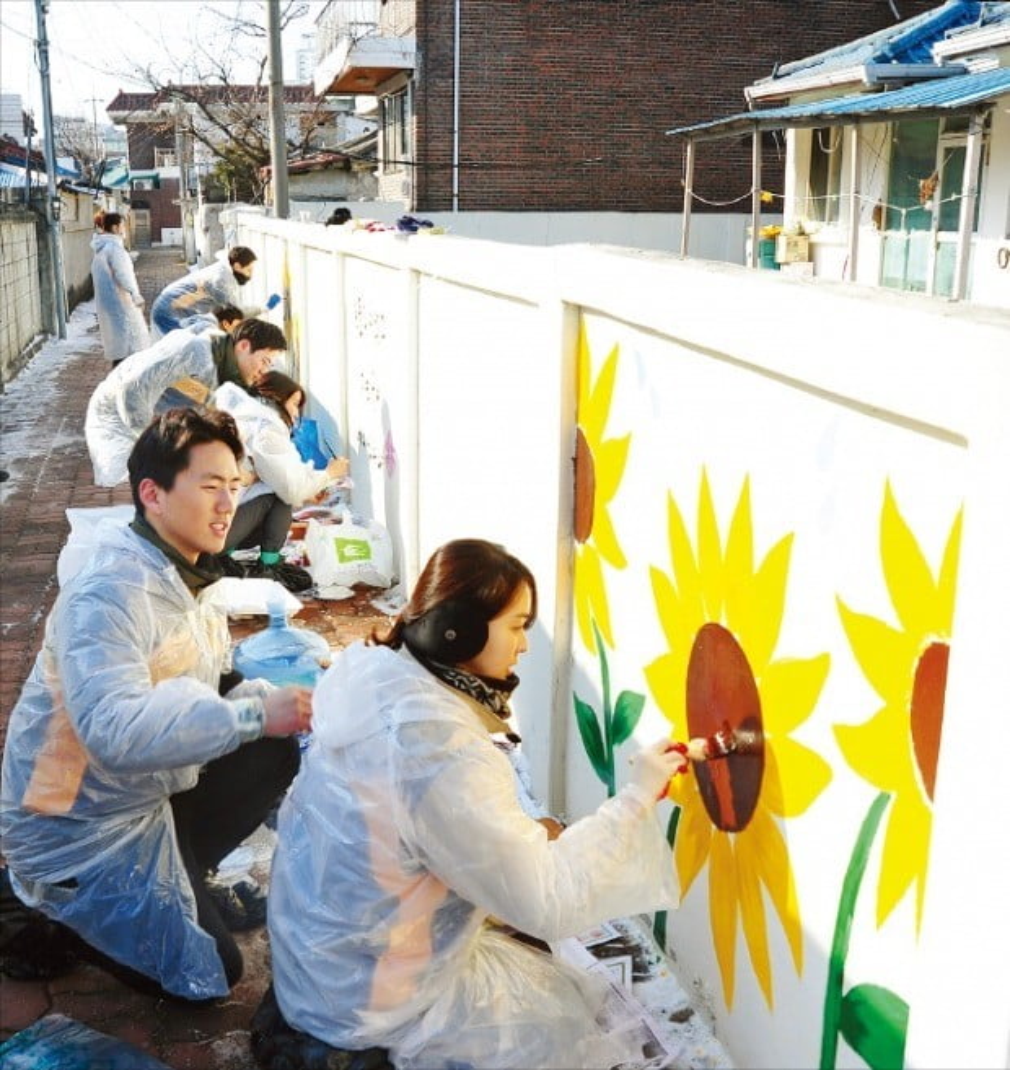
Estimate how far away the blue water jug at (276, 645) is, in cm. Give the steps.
Opposite edges: (249, 636), (313, 686)
Physical span ~ 29.0 cm
Apparent span = sqrt((313 - 249)**2 + (686 - 636)**2) = 81 px
Focal length ~ 1290 px
Distance from the camera = focal length * physical span / apparent span = 1290 * 29.0 / 81 = 461.9 cm
